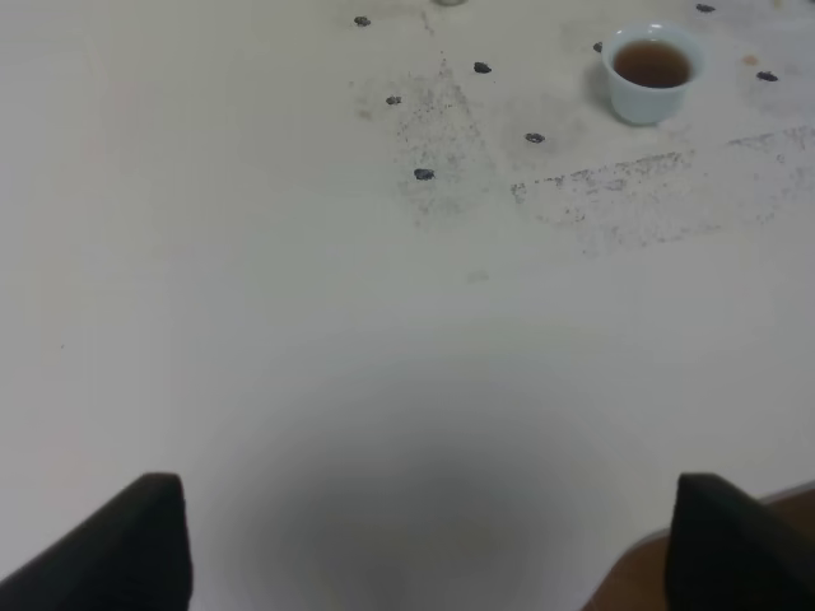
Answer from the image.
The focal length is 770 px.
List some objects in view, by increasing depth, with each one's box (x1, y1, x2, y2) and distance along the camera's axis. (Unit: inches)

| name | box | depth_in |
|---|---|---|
| black seed | [414, 169, 436, 181] | 17.0 |
| white tea cup | [601, 23, 704, 125] | 17.1 |

